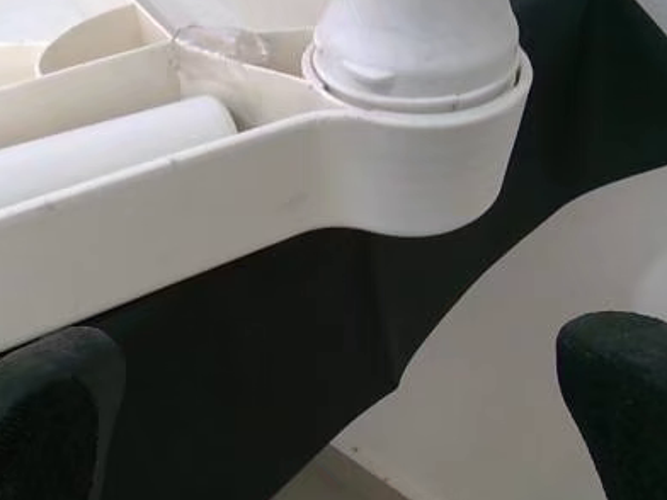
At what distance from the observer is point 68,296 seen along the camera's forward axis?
17.8cm

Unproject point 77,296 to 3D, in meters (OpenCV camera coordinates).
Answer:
(-0.067, 0.012, 0.180)

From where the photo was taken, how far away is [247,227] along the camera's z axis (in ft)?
0.657

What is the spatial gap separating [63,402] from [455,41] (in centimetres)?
13.6

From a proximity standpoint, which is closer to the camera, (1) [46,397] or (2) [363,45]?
(1) [46,397]

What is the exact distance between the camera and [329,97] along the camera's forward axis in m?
0.189

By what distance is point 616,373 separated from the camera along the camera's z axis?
0.089 metres

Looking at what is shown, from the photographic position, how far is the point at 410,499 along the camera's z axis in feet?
2.856

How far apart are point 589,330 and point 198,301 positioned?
5.10 inches

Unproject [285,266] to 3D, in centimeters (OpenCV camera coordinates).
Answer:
(-1.6, 0.5, 22.4)

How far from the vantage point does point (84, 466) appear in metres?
0.084

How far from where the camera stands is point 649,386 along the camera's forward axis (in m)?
0.082

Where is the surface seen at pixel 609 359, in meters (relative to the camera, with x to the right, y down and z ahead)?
(0.035, 0.014, 0.090)

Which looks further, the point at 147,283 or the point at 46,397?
the point at 147,283

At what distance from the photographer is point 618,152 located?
366 mm

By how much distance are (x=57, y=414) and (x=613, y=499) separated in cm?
6.9

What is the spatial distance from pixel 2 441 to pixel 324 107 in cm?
14.0

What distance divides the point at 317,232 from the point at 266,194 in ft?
0.114

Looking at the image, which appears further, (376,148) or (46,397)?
(376,148)

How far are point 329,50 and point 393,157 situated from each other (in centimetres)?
3.4

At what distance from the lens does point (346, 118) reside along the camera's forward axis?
189mm
